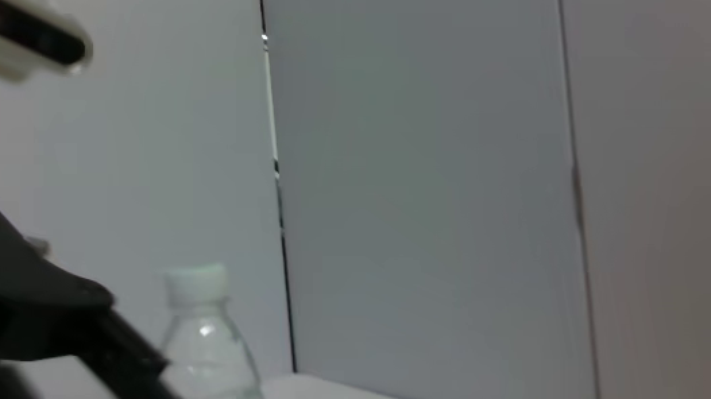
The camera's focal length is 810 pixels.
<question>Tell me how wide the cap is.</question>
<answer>18 mm</answer>
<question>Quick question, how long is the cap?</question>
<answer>30 mm</answer>
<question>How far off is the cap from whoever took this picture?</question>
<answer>411 mm</answer>
